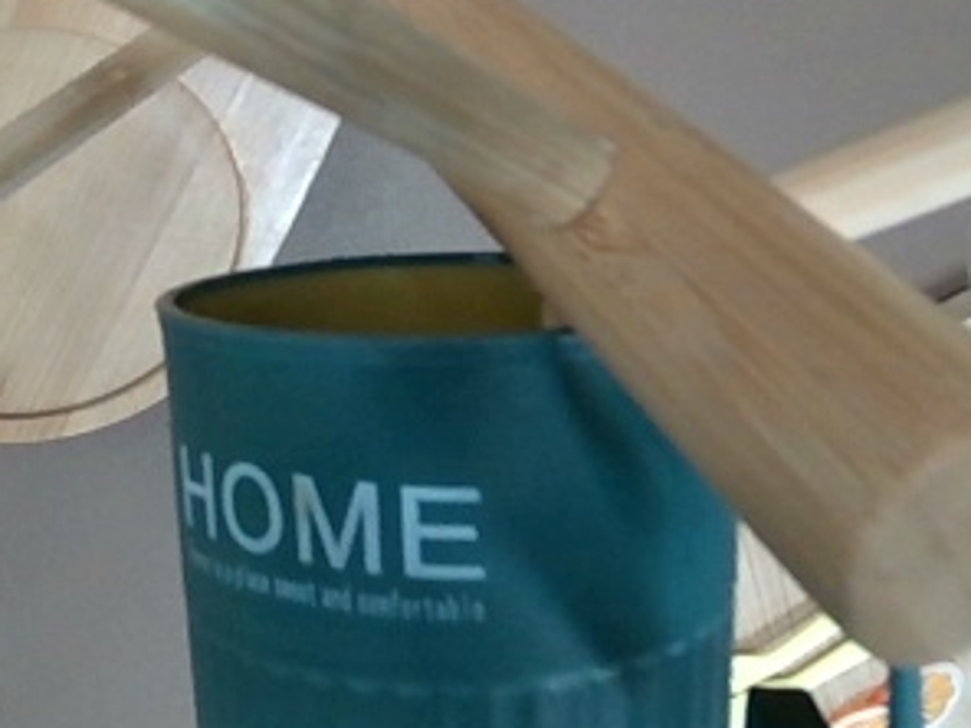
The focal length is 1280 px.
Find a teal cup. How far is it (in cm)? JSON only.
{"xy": [460, 568], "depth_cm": 14.2}
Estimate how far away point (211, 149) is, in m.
0.360
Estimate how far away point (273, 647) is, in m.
0.152
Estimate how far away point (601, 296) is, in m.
0.118
